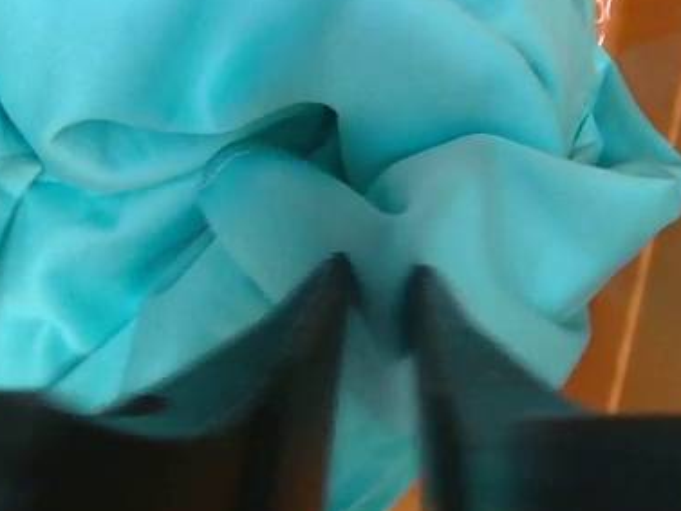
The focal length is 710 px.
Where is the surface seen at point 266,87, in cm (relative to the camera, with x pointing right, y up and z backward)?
(-1.6, 3.7, -15.6)

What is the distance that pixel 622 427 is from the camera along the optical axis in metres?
0.033

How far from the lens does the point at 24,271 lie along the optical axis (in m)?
0.204

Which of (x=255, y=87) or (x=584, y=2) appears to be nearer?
(x=255, y=87)

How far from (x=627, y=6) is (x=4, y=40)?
191mm

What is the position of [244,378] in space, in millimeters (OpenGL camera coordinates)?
(-11, -15, -88)

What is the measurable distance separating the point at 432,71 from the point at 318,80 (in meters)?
0.025

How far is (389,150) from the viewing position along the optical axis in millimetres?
164

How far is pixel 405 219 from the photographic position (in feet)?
0.484

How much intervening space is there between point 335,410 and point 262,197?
5.7cm

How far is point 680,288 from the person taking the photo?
20.4 centimetres

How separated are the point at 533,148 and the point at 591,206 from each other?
0.074 feet

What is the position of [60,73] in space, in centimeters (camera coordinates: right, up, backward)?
(-5.6, 3.7, -14.5)

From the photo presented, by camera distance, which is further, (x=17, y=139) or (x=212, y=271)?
(x=212, y=271)

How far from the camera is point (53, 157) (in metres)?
0.158

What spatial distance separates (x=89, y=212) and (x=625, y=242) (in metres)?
0.144

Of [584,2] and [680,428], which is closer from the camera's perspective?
[680,428]

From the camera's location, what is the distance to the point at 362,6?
0.147m

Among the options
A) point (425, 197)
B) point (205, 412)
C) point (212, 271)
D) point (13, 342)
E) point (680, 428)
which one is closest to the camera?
point (680, 428)

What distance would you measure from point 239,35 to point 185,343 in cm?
8.5

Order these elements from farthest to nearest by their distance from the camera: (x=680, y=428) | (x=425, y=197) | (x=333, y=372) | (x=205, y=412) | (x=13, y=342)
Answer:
1. (x=13, y=342)
2. (x=425, y=197)
3. (x=333, y=372)
4. (x=205, y=412)
5. (x=680, y=428)

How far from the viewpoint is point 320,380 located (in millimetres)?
113

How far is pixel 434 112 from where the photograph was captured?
15.9cm
